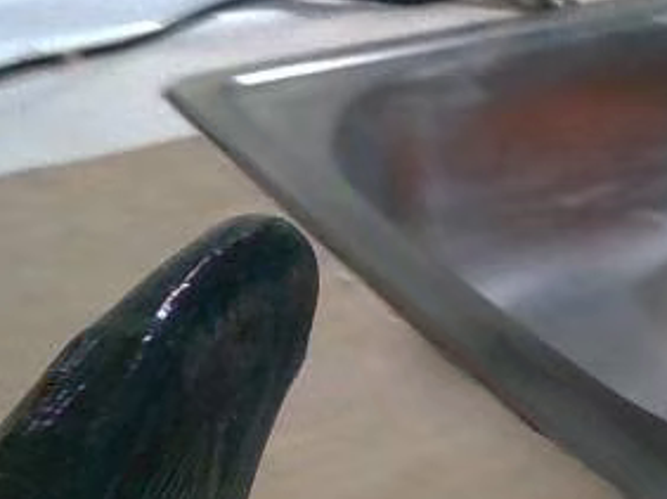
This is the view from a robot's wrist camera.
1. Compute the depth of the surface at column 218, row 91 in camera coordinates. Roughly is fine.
roughly 48 cm
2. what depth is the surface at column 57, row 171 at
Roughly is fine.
roughly 42 cm
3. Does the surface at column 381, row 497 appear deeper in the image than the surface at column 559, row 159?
no
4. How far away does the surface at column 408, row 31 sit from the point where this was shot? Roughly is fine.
roughly 56 cm
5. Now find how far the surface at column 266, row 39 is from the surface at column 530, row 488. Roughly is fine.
roughly 35 cm
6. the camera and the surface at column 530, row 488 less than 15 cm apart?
no
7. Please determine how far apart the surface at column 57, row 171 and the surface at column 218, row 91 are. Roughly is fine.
roughly 9 cm
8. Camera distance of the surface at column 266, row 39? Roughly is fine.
roughly 54 cm
